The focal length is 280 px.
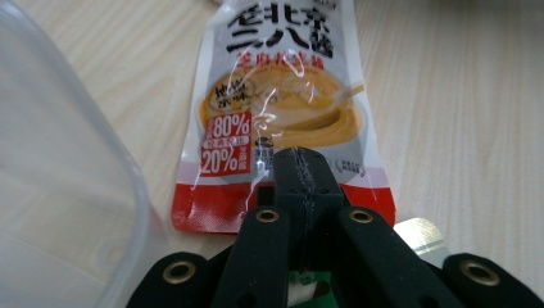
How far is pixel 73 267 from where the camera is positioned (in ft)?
0.362

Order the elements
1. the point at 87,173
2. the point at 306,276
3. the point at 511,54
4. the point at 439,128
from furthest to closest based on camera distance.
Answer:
1. the point at 511,54
2. the point at 439,128
3. the point at 87,173
4. the point at 306,276

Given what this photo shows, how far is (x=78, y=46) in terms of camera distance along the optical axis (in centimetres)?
16.5

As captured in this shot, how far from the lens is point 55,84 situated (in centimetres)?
15.1

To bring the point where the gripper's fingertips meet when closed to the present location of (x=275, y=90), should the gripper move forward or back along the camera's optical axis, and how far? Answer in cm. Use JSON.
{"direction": "forward", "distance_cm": 2.3}

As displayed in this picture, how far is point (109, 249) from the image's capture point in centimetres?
11.4

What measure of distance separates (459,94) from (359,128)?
0.071m

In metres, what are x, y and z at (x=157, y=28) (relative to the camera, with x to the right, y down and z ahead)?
(-0.072, -0.079, 0.176)

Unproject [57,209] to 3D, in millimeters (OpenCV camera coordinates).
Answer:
(-93, 25, 120)

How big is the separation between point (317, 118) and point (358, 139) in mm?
24

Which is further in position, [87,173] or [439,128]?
[439,128]

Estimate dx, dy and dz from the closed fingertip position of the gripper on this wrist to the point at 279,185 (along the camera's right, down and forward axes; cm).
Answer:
(-0.8, 0.3, -3.2)

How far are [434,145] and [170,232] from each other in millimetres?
137

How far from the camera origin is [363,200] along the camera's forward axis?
114 millimetres

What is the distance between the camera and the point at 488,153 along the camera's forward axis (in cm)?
14.5

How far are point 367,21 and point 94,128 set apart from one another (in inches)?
7.11

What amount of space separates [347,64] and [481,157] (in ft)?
0.286

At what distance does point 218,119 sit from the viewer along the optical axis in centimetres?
13.3

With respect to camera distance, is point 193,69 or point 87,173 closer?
point 87,173

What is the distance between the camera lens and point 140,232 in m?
0.118

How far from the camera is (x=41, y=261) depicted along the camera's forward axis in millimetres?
111

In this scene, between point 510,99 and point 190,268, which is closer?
point 190,268

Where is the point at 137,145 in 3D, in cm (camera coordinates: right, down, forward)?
(-6.5, -0.4, 13.6)

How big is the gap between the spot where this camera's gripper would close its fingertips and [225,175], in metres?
0.032

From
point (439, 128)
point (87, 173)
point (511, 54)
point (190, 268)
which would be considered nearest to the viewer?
point (190, 268)

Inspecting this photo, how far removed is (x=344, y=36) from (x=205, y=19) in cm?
9.0

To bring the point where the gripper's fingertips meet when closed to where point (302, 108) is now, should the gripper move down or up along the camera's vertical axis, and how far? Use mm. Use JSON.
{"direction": "up", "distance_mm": 28}
